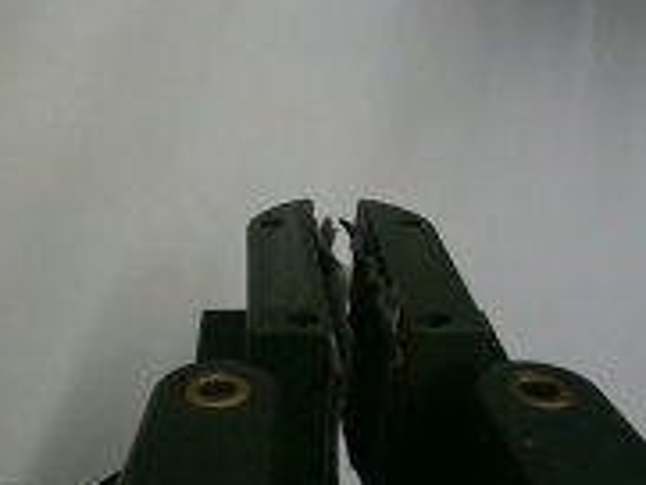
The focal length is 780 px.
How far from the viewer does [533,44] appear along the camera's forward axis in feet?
0.719

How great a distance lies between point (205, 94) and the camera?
18.2 centimetres

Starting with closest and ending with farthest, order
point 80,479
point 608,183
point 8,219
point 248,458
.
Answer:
1. point 248,458
2. point 80,479
3. point 8,219
4. point 608,183

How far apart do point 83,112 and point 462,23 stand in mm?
107

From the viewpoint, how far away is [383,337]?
0.086 m

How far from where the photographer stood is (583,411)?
0.236 ft

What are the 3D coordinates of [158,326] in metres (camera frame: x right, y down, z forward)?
(-0.033, 0.017, 0.151)

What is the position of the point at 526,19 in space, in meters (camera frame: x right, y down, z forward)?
(0.057, -0.063, 0.223)

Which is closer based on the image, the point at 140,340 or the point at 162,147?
the point at 140,340

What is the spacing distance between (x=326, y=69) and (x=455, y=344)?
0.424 feet

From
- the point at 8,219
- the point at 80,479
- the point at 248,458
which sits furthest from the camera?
the point at 8,219

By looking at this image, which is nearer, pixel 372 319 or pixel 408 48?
pixel 372 319

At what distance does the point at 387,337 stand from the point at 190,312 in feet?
0.252

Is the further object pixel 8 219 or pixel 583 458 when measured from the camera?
pixel 8 219

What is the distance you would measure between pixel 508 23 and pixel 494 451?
17.5 cm

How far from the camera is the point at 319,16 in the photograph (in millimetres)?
204

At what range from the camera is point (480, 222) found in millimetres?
184

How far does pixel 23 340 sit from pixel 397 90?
110mm

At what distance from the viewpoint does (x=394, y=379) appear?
3.19 inches

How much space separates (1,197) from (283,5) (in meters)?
0.091

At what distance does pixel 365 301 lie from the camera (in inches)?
3.78

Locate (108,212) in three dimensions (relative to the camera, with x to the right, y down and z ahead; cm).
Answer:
(-4.5, -0.6, 16.0)

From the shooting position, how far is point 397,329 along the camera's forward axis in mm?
84
